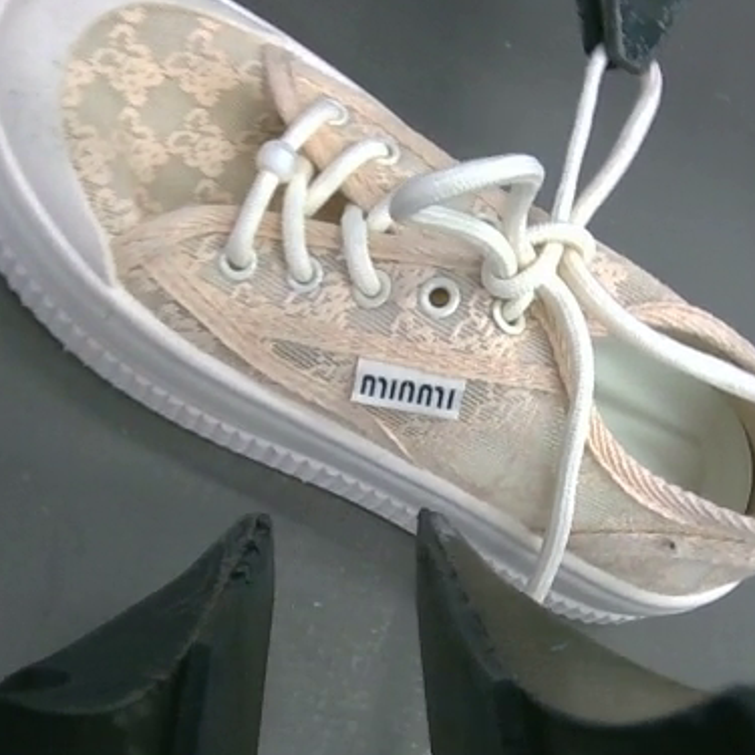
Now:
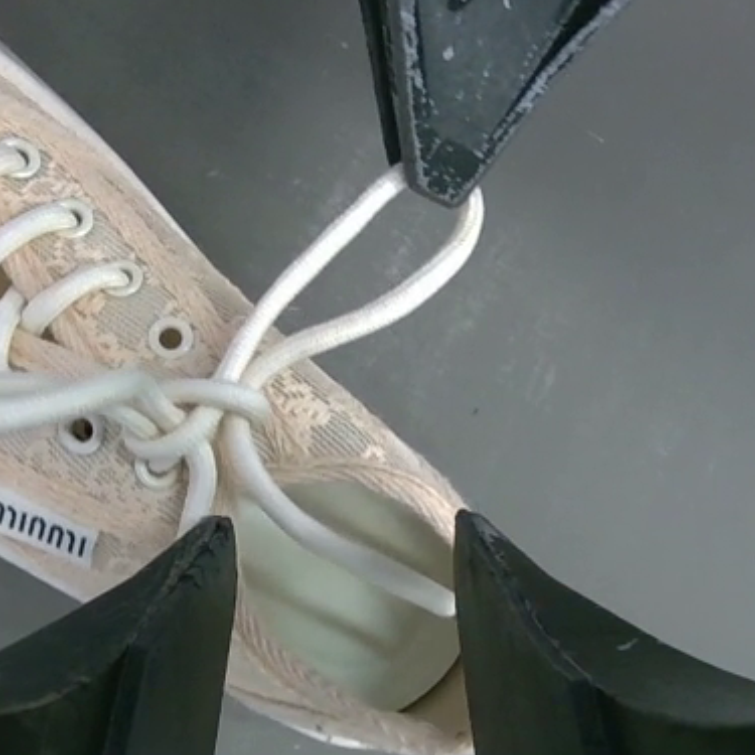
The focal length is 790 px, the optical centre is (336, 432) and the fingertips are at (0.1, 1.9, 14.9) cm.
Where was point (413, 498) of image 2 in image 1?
[713, 330]
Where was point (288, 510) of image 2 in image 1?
[640, 329]
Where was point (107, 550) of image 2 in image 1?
[475, 397]
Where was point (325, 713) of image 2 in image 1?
[680, 527]
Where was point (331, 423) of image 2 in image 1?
[630, 278]
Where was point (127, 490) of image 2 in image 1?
[488, 338]
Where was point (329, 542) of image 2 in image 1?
[682, 354]
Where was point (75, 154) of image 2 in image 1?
[368, 108]
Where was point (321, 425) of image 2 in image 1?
[622, 280]
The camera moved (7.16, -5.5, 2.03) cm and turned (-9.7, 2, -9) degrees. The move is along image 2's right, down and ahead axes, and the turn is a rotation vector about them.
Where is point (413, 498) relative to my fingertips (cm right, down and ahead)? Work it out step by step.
In image 1: (713, 330)
Lens distortion: small
Corrected for the turn = (713, 330) rotated by (9.7, -2, 9) degrees = (712, 253)
Shift in x = 712 - 413 = 299 px
Pixels from centre = 712 - 336 = 376 px
Depth = (focal length × move right - pixels from centre × move ahead) / shift = (790 × 7.16 - 376 × 2.03) / 299 = (5656.4 - 763.28) / 299 = 4893.12 / 299 = 16.4 cm
Right of the camera = (x - centre x) × depth / focal length = (413 - 336) × 16.4 / 790 = 1.6 cm
Down from the camera = (y - centre y) × depth / focal length = (498 - 432) × 16.4 / 790 = 1.4 cm
Offset = (right, down, depth) - fingertips = (1.6, 1.4, 16.4) - (0.1, 1.9, 14.9) = (1.5, -0.5, 1.5) cm
Is that point where the fingertips would close? maybe
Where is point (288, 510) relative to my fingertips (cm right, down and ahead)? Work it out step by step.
In image 1: (640, 329)
Lens distortion: small
Corrected for the turn = (640, 329) rotated by (9.7, -2, 9) degrees = (641, 240)
Shift in x = 641 - 288 = 353 px
Pixels from centre = 641 - 336 = 305 px
Depth = (focal length × move right - pixels from centre × move ahead) / shift = (790 × 7.16 - 305 × 2.03) / 353 = (5656.4 - 619.15) / 353 = 5037.25 / 353 = 14.3 cm
Right of the camera = (x - centre x) × depth / focal length = (288 - 336) × 14.3 / 790 = -0.9 cm
Down from the camera = (y - centre y) × depth / focal length = (510 - 432) × 14.3 / 790 = 1.4 cm
Offset = (right, down, depth) - fingertips = (-0.9, 1.4, 14.3) - (0.1, 1.9, 14.9) = (-1.0, -0.5, -0.6) cm
Is that point where the fingertips would close? yes
